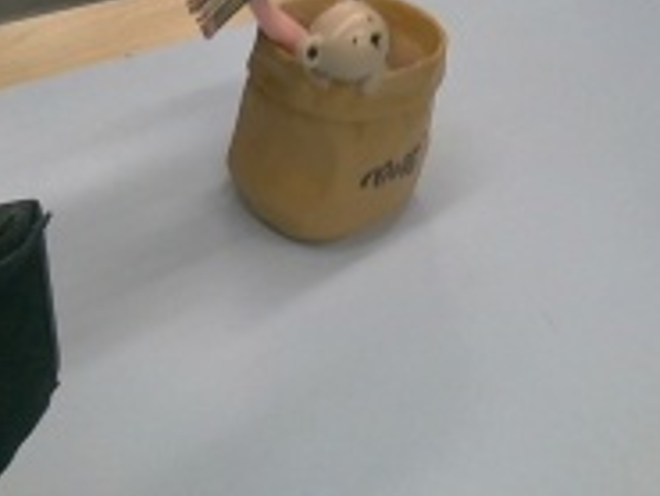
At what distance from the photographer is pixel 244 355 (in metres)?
0.27

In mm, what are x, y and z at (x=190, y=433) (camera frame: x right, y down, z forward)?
(-44, 58, 250)

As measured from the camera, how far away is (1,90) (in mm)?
366

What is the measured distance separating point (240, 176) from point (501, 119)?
0.526 feet

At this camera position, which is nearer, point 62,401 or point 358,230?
point 62,401

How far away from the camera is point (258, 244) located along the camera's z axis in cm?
31.5

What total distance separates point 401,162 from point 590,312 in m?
0.10

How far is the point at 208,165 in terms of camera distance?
0.35 metres

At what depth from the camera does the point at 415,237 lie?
1.077ft

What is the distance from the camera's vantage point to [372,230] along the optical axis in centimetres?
32.9

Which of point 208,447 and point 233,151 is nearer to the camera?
point 208,447

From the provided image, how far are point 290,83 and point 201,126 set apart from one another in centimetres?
10.4

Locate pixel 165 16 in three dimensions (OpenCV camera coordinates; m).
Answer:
(-0.103, -0.146, 0.476)

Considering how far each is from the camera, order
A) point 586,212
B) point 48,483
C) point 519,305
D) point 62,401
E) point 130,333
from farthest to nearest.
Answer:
point 586,212 → point 519,305 → point 130,333 → point 62,401 → point 48,483

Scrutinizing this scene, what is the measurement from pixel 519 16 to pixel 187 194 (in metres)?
0.28

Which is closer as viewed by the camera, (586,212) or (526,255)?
(526,255)

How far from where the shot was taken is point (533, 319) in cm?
30.3

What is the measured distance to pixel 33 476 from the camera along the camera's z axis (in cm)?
23.4

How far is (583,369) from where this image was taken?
289mm

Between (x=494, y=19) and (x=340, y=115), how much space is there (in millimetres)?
259

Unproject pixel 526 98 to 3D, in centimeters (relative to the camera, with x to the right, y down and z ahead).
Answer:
(10.9, -8.4, 42.4)

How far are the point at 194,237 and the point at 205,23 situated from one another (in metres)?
0.10

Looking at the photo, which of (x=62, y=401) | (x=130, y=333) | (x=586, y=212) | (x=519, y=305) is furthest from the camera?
(x=586, y=212)
